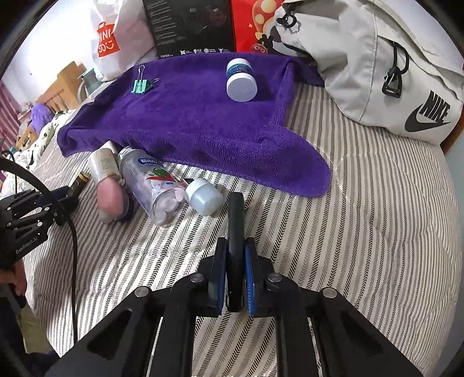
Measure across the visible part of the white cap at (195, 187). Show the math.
True size ≈ 2.0 cm
Edges: (185, 197), (205, 179)
Size in the image = √((205 - 185)² + (197 - 179)²) = 27 px
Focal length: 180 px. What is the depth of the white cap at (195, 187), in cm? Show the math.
Distance from the camera = focal length × true size / size in the image = 180 × 2.0 / 27 = 13.3 cm
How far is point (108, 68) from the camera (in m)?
0.294
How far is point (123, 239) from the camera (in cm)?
13.5
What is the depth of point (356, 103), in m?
0.155
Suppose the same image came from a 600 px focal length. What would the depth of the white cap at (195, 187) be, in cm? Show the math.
Distance from the camera = focal length × true size / size in the image = 600 × 2.0 / 27 = 44.4 cm
